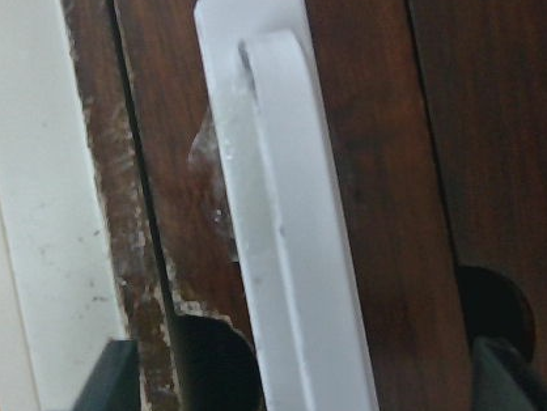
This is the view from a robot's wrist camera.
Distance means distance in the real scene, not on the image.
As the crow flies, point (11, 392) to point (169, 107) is 3.6 inches.
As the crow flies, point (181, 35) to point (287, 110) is 2.0 inches.
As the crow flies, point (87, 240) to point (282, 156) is 2.7 inches.
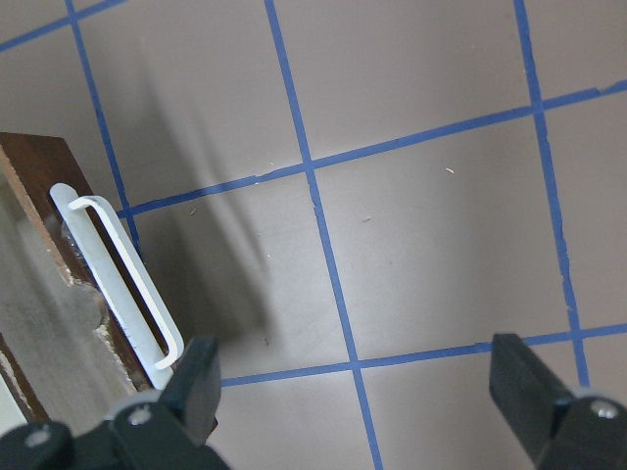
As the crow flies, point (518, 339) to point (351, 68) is 15.7 inches.
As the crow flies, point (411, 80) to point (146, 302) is 13.0 inches.
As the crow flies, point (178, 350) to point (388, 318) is 9.0 inches.
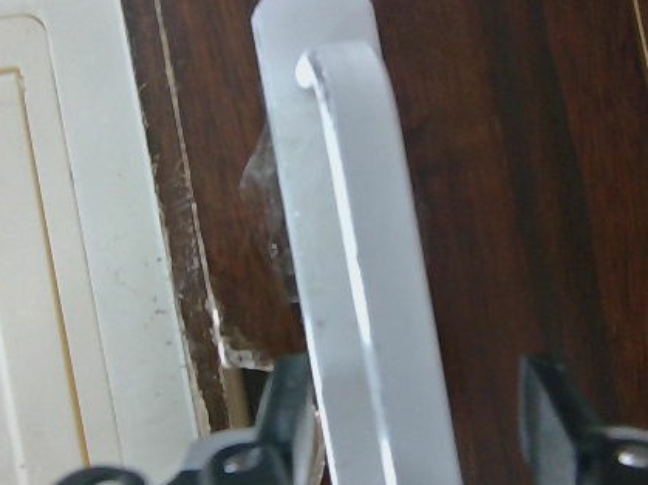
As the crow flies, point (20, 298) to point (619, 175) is 8.8 inches.
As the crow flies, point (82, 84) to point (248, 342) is 5.2 inches.
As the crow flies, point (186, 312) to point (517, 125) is 5.5 inches.
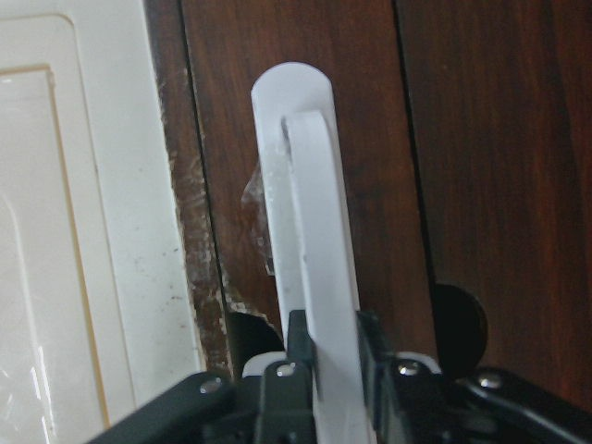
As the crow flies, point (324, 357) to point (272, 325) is 1.5 inches.
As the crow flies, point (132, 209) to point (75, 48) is 2.5 inches.
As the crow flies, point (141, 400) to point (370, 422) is 3.7 inches.
